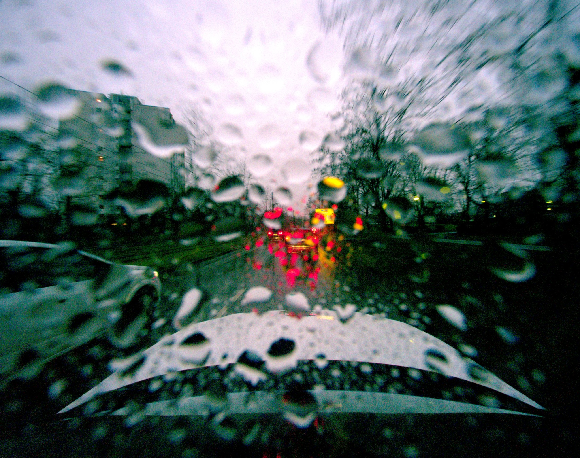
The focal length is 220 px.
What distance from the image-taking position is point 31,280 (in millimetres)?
2139

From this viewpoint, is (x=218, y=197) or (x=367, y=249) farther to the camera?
(x=218, y=197)

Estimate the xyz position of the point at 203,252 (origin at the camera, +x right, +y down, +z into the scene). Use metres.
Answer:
(-5.40, 1.46, 12.99)

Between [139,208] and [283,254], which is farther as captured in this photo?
[139,208]

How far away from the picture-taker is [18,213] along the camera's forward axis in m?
21.1

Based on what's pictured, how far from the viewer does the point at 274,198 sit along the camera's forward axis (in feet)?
118

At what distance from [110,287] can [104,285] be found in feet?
0.23

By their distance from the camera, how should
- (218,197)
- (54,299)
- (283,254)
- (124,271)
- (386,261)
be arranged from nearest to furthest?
(54,299) → (124,271) → (386,261) → (283,254) → (218,197)

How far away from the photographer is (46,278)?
2238mm

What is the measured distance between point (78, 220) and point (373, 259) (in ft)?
105

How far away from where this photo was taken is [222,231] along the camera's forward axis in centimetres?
6641

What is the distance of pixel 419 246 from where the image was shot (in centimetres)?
1313

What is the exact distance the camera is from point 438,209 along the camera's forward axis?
4826 cm

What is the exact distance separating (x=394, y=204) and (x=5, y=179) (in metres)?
50.1

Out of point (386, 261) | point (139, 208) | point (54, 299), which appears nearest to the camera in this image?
point (54, 299)

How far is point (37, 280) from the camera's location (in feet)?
7.20

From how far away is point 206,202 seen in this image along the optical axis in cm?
3574

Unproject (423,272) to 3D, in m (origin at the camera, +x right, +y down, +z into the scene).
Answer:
(3.82, 1.32, 6.43)

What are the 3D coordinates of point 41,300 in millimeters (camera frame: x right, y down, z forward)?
(-2501, 716, 2148)

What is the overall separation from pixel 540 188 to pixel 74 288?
34824 mm

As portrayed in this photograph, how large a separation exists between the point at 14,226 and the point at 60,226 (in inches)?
160

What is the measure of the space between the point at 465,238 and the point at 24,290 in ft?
76.8

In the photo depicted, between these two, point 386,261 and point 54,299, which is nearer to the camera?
point 54,299
